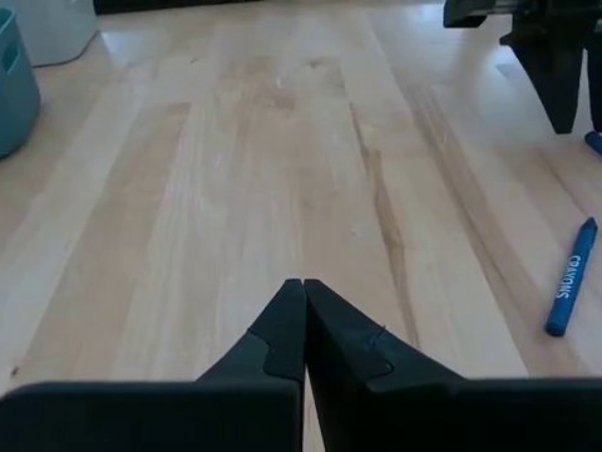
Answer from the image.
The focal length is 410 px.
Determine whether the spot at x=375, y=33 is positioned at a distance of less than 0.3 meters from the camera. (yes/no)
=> No.
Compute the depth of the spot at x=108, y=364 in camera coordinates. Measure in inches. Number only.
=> 7.1
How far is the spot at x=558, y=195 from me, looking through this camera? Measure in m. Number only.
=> 0.257
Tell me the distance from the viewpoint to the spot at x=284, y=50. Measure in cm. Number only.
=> 43.1
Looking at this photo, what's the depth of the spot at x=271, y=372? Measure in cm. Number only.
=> 6.0
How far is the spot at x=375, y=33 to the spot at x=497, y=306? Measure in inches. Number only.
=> 13.9
